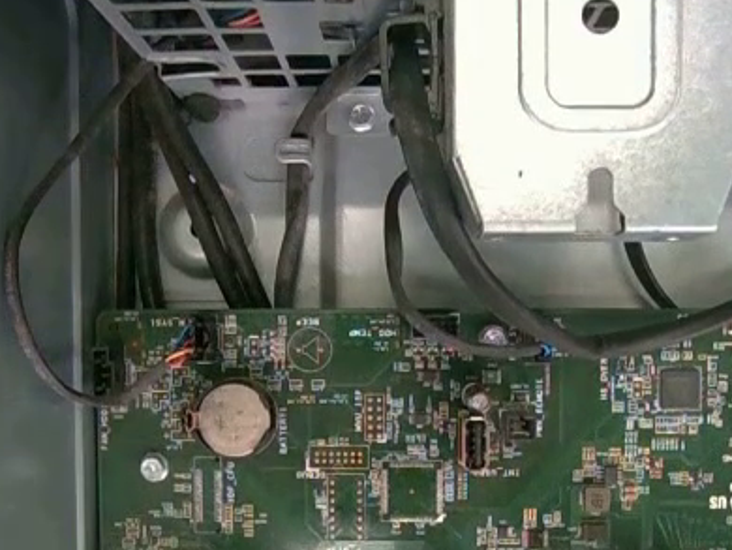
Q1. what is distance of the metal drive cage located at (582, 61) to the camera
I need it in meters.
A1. around 0.122 m

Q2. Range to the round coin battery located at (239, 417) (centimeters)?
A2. around 20.2 cm

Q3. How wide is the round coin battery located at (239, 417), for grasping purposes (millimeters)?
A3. around 23 mm

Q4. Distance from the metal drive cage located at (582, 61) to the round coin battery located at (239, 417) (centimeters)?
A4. around 12.5 cm

